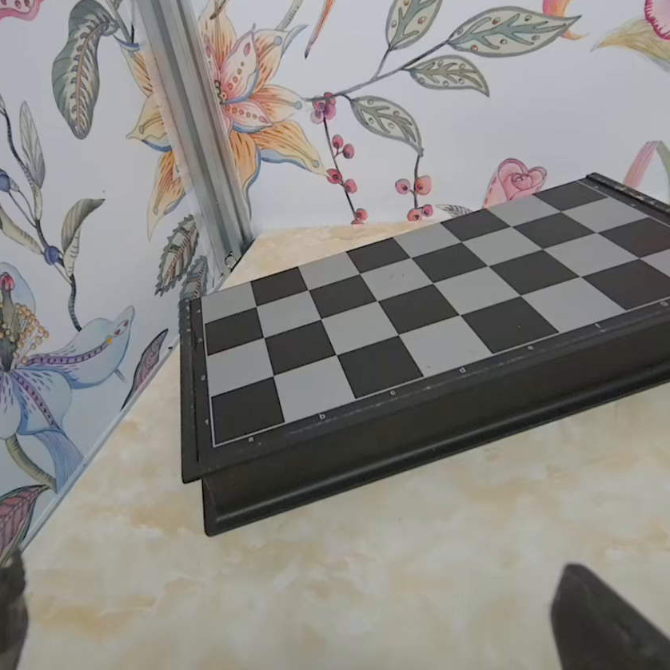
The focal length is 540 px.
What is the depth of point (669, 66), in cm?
39.0
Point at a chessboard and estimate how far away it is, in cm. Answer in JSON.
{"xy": [461, 331], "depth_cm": 28.6}
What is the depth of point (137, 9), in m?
0.461
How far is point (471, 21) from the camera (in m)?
0.416
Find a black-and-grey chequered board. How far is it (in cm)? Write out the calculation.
Location: (333, 331)
Endpoints: (206, 372), (666, 223)
Span in the image = √((666 − 206)² + (372 − 223)²) = 484 px
True span ≈ 28.6 cm
Depth = focal length × true span / span in the image = 540 × 28.6 / 484 = 31.9 cm
